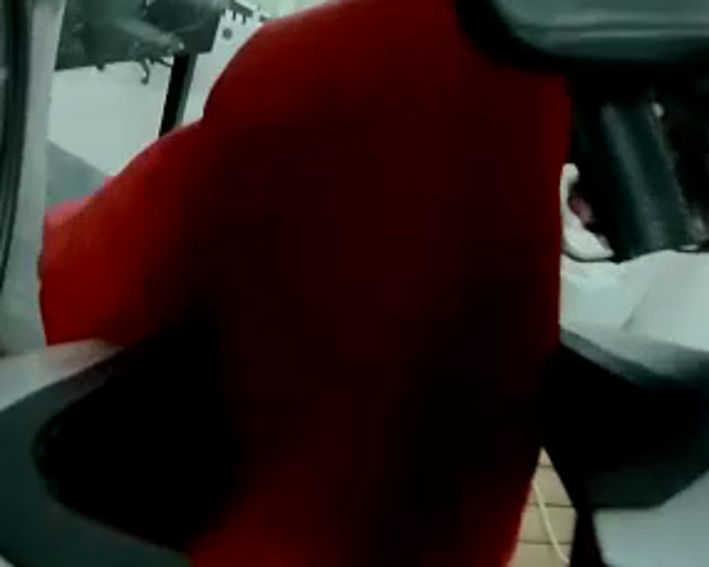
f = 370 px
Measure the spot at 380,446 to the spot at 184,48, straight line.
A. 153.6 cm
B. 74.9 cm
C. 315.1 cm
B
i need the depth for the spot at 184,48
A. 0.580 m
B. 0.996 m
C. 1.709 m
A
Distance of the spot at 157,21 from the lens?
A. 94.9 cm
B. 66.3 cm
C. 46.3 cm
C
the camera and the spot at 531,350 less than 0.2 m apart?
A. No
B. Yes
B
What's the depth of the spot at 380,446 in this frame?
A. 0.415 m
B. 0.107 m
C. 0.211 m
B
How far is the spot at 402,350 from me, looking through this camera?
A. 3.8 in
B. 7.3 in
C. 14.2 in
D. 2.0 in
A
